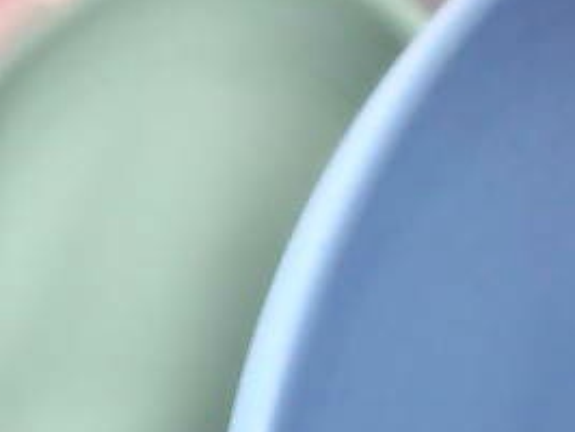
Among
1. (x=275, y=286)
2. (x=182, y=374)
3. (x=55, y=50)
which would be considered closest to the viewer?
(x=275, y=286)

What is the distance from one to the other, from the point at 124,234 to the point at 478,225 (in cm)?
10.7

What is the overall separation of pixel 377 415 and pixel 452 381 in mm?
16

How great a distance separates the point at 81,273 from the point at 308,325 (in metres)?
0.134

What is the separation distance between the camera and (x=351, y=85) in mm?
257

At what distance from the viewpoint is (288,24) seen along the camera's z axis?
24.2 cm

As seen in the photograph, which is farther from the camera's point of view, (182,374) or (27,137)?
(182,374)

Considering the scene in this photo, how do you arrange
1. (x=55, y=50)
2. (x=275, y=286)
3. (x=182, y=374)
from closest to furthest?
(x=275, y=286) → (x=55, y=50) → (x=182, y=374)

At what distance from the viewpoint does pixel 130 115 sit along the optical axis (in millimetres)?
228

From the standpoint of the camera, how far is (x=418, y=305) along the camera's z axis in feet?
0.475

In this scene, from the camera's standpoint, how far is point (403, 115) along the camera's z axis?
109mm

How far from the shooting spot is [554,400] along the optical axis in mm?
168

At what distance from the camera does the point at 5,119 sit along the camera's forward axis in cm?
20.7

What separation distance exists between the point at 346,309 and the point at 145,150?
4.33 inches

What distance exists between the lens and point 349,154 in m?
0.106

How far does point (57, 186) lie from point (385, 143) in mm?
129

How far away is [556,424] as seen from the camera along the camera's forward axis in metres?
0.169

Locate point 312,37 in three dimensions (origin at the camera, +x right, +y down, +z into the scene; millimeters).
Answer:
(6, -44, 247)

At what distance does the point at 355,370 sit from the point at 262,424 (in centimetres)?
4.1

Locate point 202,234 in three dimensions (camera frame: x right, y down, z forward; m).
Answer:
(-0.022, 0.005, 0.245)

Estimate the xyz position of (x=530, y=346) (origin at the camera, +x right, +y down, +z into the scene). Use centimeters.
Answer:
(4.0, 2.2, 16.2)

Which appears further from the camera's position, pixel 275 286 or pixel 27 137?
pixel 27 137
